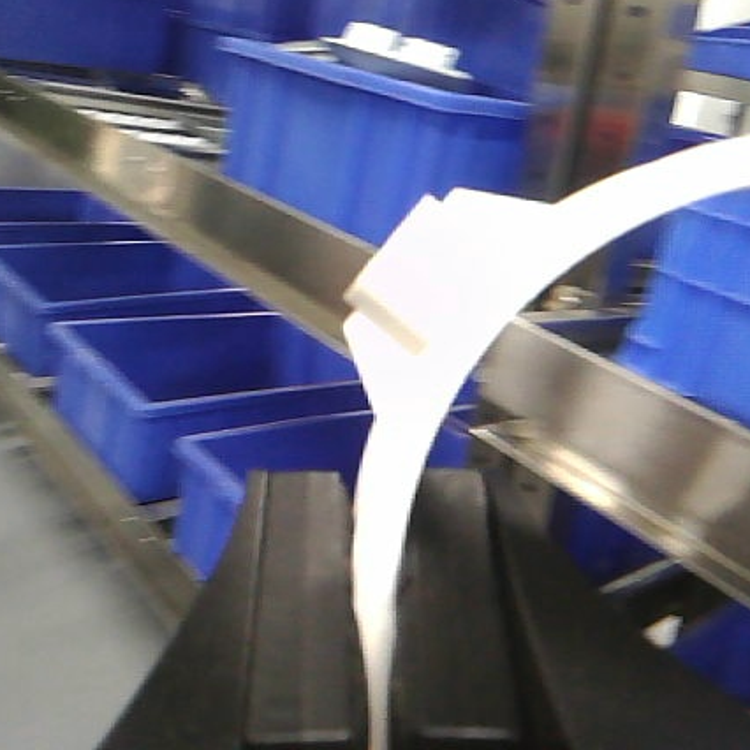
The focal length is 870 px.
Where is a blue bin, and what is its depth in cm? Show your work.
Pixel: (347, 143)
Edge pixels: (348, 229), (383, 78)
Apparent span = √((383 - 348)² + (229 - 78)²) = 155 px
Real span ≈ 15.2 cm
Distance from the camera = focal length × real span / apparent span = 870 × 15.2 / 155 = 85.3 cm
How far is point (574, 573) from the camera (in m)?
0.087
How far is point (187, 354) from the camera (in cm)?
163.9
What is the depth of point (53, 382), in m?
1.564
